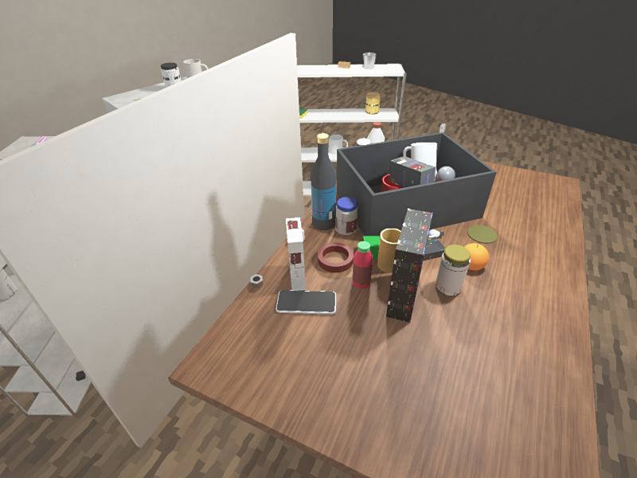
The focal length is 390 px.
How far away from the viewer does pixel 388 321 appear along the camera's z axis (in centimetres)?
95.2

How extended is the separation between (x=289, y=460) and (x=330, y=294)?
0.732 metres

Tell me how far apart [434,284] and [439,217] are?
0.847ft

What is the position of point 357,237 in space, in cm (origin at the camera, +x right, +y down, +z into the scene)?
(12.2, -0.4, 120.4)

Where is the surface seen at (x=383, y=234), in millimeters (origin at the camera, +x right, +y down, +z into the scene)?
(177, -12, 1063)

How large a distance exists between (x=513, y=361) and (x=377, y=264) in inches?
16.24

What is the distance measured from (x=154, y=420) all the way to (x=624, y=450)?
168.0 centimetres

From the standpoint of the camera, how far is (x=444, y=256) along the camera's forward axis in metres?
0.960

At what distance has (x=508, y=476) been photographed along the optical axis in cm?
68.4

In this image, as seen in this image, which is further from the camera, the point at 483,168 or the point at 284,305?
the point at 483,168

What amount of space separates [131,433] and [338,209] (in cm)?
104.4

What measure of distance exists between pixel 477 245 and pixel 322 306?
0.448m

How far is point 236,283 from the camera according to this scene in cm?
170.7

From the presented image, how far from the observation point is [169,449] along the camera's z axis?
1397 millimetres

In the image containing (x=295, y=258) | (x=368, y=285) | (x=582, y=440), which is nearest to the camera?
(x=582, y=440)

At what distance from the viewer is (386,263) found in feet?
3.486

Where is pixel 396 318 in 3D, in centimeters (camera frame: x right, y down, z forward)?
(19.0, 19.4, 95.3)

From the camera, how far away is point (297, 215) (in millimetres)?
2107

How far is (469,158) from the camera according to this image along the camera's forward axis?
4.134 ft

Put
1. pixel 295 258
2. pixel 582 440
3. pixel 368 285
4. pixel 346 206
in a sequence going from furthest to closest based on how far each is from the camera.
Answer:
pixel 346 206 → pixel 368 285 → pixel 295 258 → pixel 582 440

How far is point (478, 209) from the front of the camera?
48.83 inches

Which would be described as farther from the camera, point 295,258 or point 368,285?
point 368,285
